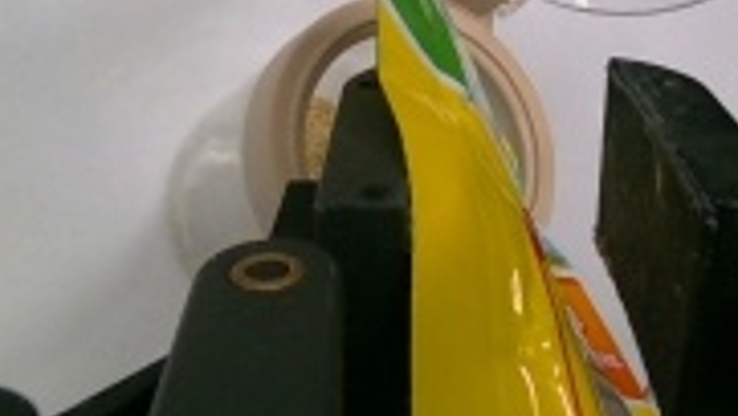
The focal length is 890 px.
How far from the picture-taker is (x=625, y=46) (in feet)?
1.221

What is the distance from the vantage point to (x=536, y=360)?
8.2cm

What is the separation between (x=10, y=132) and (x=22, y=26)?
33 mm

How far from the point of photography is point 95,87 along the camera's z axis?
27.4cm

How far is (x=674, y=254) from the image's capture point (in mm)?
85

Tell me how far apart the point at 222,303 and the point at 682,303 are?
0.139 feet

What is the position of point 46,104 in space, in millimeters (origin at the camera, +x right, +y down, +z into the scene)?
(-95, -31, 268)

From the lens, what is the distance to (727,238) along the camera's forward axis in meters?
0.077

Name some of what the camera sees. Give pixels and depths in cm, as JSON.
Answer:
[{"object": "small beige-rimmed jar", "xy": [291, 95], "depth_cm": 20.3}, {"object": "bag", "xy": [483, 307], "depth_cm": 8.4}]

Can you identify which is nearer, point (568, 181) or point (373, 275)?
point (373, 275)

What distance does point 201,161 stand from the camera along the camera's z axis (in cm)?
28.6

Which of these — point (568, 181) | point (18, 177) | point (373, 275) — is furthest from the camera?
point (568, 181)

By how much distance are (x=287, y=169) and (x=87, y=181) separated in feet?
0.312

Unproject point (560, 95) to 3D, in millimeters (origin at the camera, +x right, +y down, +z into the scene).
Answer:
(78, -46, 354)

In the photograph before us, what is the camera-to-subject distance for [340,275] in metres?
0.078

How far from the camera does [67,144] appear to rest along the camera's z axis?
0.269 metres

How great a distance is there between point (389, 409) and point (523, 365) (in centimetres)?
1.4
